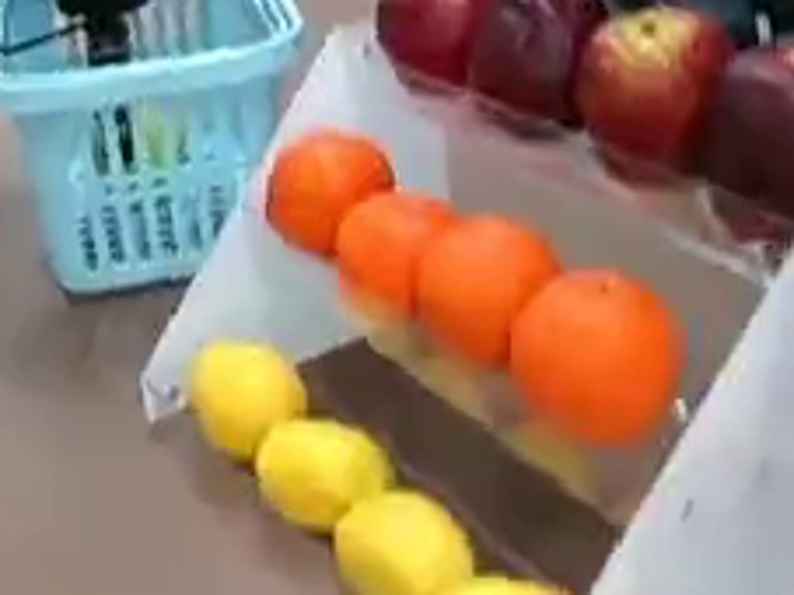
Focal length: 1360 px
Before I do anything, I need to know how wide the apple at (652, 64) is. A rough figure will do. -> 6 cm.
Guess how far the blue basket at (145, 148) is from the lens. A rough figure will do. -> 93 cm.
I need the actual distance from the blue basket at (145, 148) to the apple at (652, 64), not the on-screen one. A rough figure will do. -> 41 cm.
